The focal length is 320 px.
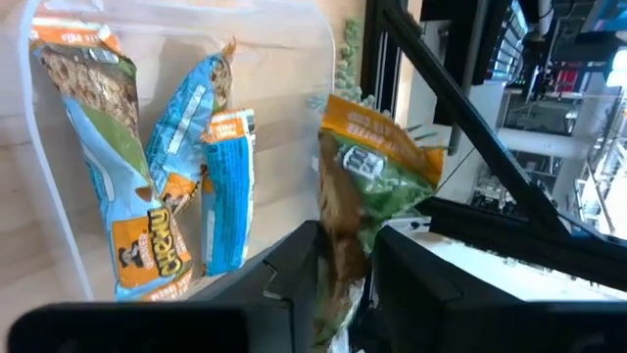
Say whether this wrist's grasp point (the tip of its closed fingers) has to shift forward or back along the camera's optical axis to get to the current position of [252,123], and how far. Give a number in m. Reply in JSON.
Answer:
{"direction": "forward", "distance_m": 0.081}

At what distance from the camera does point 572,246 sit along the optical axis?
29.9cm

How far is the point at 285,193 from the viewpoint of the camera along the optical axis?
312 millimetres

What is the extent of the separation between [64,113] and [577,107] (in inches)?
161.49

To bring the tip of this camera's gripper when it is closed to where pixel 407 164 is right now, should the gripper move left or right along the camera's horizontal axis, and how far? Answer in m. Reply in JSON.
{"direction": "right", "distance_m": 0.017}

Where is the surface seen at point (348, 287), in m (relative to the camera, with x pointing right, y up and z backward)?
(0.010, -0.035, -0.101)

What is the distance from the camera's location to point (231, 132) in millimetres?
179

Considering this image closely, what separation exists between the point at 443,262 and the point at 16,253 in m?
0.189

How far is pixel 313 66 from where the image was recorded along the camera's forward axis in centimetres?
29.8

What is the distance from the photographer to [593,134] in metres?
3.106

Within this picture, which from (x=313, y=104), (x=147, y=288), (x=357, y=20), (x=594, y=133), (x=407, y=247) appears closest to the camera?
(x=407, y=247)

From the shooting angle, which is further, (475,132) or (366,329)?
(366,329)

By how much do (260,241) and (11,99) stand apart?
202 millimetres

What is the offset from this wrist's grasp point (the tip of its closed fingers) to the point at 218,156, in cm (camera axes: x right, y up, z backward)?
(-6.4, 3.2, -6.8)

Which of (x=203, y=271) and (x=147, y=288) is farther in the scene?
(x=203, y=271)

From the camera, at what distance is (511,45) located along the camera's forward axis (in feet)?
2.235

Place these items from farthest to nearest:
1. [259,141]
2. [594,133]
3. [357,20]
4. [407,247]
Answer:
[594,133] → [357,20] → [259,141] → [407,247]

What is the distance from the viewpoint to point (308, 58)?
28.9 centimetres

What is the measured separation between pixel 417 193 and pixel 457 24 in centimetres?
64.5

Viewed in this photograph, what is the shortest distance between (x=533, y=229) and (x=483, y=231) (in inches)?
1.81

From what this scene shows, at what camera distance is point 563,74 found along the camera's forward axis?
294.4 centimetres

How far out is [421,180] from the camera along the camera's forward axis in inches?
3.78

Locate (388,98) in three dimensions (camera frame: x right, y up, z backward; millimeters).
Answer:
(94, 105, -411)

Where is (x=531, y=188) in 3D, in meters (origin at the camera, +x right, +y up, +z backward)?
(0.211, -0.009, -0.308)

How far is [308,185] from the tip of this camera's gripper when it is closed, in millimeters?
231

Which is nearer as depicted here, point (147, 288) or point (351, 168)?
point (351, 168)

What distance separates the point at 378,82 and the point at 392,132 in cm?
30.3
